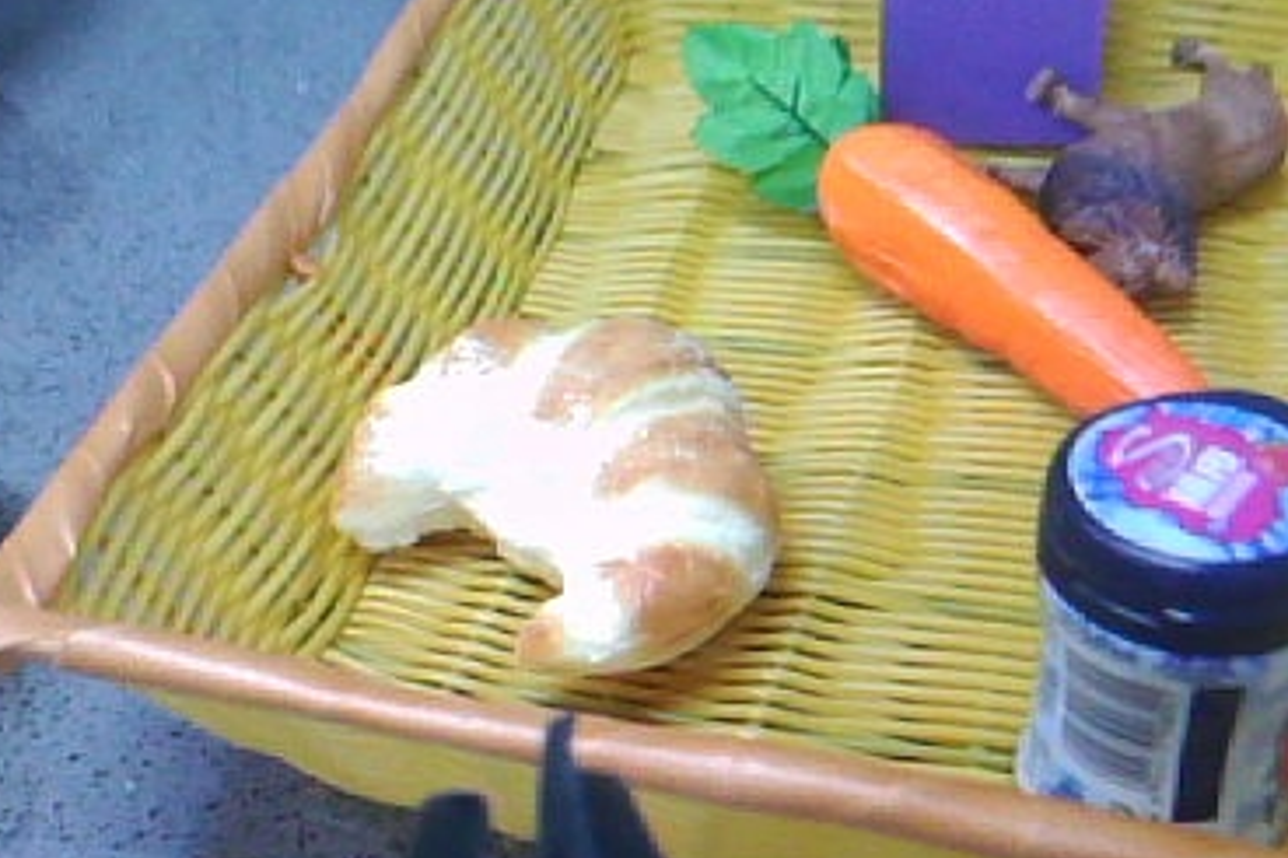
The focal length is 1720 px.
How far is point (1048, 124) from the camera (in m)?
0.497
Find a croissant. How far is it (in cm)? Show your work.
Position in the image: (589, 443)
Endpoints: (425, 365), (747, 602)
Size in the image = √((747 − 425)² + (602 − 365)²) = 400 px
Actual size ≈ 8.9 cm
Distance from the camera = focal length × actual size / size in the image = 1720 × 8.9 / 400 = 38.3 cm
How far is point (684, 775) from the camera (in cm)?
26.3
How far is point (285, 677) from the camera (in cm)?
27.8
